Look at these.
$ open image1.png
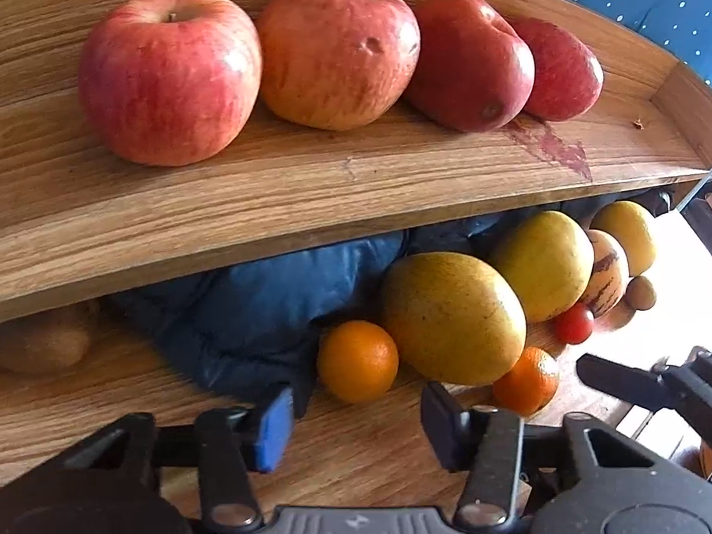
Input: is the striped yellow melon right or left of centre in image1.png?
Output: right
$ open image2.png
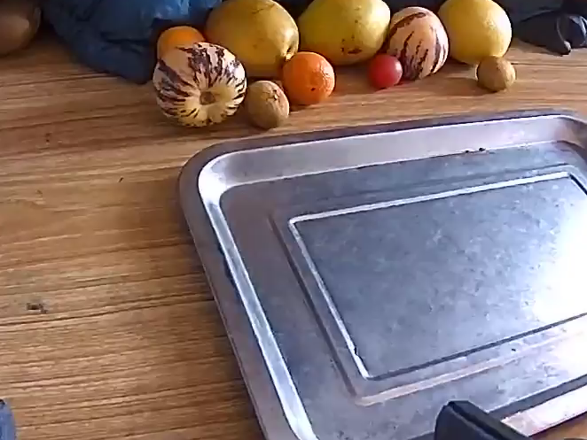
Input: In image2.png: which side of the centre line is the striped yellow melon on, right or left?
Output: left
